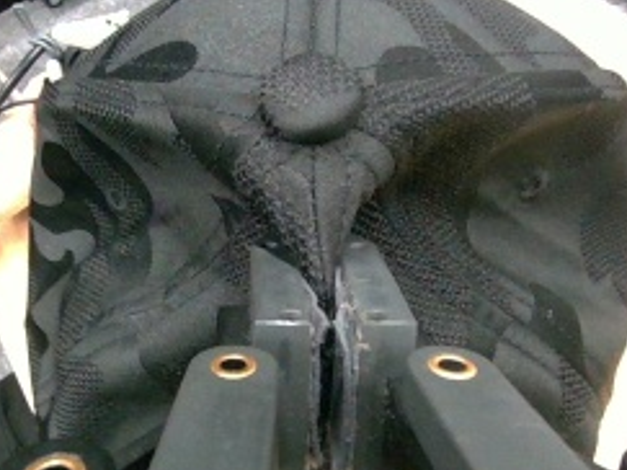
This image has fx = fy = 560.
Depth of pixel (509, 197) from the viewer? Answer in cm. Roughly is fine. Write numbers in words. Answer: Thirteen centimetres.
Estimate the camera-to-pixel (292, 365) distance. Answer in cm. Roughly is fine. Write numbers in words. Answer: Eight centimetres.
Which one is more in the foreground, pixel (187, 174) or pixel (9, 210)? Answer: Pixel (187, 174).
